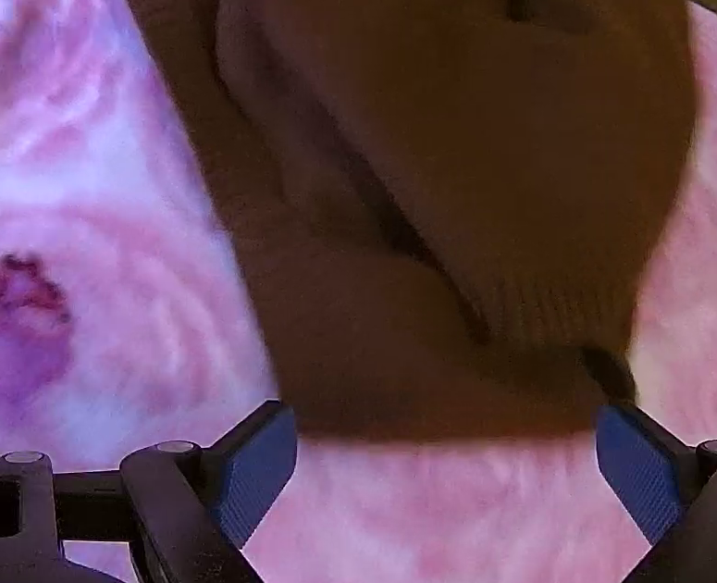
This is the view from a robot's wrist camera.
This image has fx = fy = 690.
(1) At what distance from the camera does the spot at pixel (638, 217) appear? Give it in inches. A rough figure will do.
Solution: 11 in
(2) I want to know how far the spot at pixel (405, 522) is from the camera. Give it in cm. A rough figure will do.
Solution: 24 cm
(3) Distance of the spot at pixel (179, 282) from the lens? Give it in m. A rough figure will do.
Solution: 0.24 m
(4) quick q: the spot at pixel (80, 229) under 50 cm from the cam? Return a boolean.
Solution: true
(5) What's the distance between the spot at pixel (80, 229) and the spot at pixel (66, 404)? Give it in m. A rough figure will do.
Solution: 0.06 m
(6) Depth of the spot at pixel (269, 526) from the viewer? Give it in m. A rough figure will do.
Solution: 0.23 m
